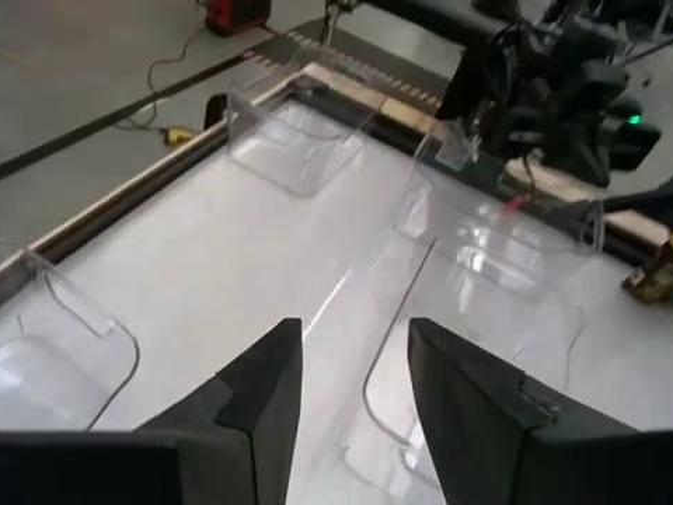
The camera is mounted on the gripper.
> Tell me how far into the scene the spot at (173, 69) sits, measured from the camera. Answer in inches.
Estimated at 97.6 in.
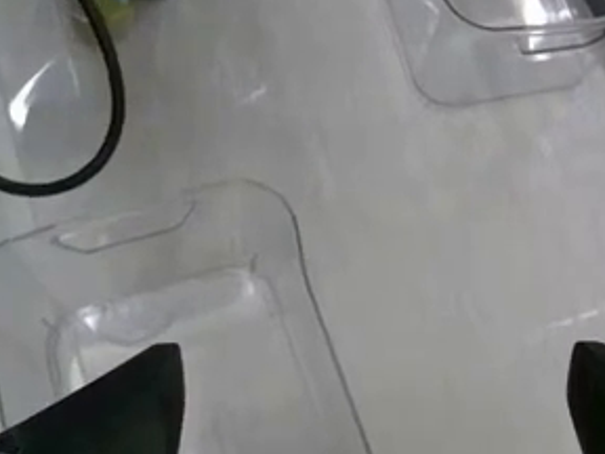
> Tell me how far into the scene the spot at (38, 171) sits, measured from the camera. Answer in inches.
Estimated at 18.8 in.
